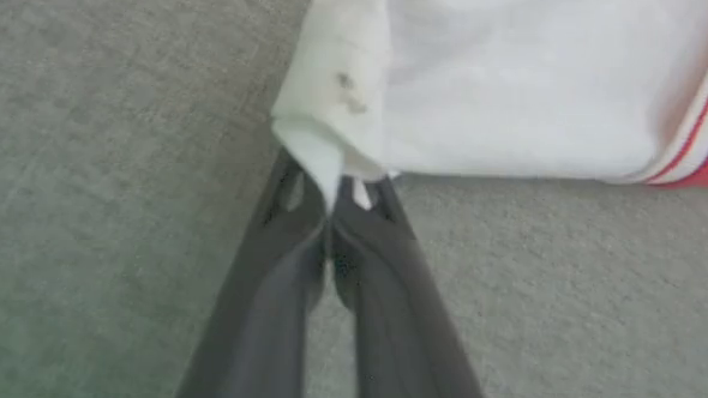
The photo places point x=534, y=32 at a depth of 129 millimetres.
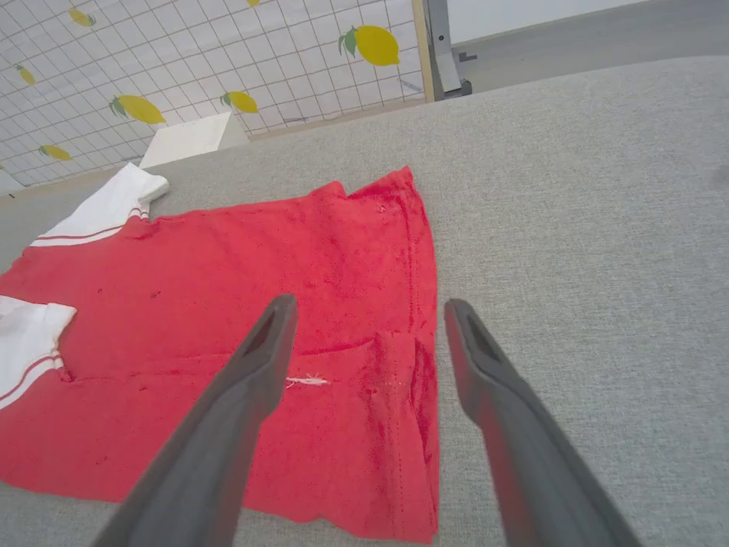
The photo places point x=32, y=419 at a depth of 271 millimetres.
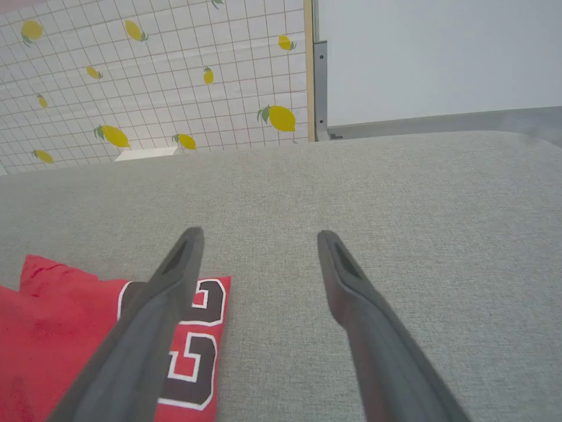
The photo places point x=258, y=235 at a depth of 290 millimetres.
